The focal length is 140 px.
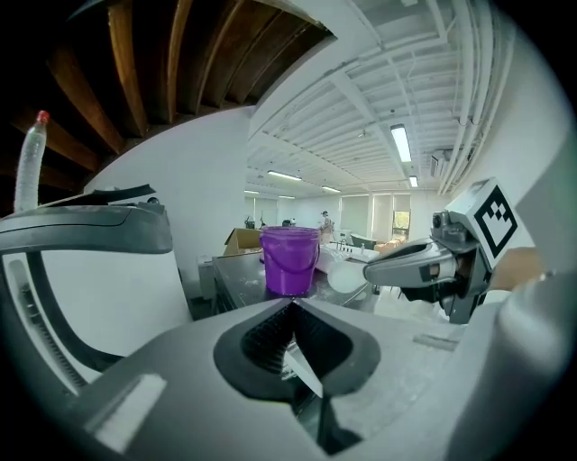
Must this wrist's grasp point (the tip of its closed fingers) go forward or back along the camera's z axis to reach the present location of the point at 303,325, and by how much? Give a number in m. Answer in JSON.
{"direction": "back", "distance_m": 0.019}

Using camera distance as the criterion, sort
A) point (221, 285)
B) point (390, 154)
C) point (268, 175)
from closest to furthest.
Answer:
point (221, 285) → point (390, 154) → point (268, 175)

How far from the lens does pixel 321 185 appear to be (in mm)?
4608

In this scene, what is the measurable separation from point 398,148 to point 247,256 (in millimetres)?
2500

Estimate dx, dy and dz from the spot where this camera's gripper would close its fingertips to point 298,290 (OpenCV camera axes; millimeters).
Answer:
(16, 96, 219)

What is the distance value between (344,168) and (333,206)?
162.4cm

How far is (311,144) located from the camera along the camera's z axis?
2498 mm

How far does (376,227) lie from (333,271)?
540.3cm

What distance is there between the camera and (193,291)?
1295 millimetres

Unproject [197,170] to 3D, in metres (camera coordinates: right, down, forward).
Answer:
(-0.929, -0.621, 1.160)

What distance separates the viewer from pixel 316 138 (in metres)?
2.245

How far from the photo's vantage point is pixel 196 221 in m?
1.244

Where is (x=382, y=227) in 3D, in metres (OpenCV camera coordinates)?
(3.393, -0.156, 4.402)

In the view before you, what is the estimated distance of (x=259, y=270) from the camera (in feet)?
1.573

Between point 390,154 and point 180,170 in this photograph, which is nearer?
point 180,170

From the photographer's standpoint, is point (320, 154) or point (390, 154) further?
point (320, 154)

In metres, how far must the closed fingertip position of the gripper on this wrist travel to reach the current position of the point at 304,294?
0.243

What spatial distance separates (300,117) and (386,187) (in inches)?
161.73

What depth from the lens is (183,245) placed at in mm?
1181

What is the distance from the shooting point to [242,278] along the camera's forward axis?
40.1cm

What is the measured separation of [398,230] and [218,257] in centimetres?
546.7

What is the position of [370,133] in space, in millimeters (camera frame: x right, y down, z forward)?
(1245, -1505, 1634)

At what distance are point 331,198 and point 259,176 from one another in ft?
8.991

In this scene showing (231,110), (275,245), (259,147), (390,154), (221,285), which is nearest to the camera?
(275,245)

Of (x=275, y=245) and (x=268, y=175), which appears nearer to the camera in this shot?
(x=275, y=245)

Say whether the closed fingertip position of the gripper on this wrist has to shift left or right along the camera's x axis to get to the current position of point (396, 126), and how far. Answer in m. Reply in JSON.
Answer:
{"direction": "right", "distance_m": 1.300}

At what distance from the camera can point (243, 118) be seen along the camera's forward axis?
4.378 ft
